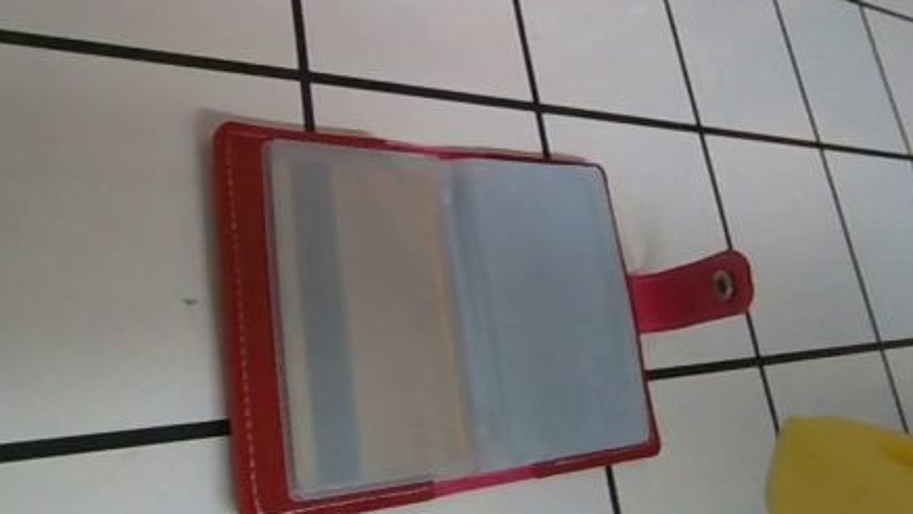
<question>Would moving the gripper 8 inches in its pointing direction leave it still before the card holder located at (431, 339)?
A) No
B) Yes</question>
<answer>A</answer>
<question>Is the card holder located at (431, 339) found on the right side of the jaws from the camera's view?
A) No
B) Yes</question>
<answer>B</answer>
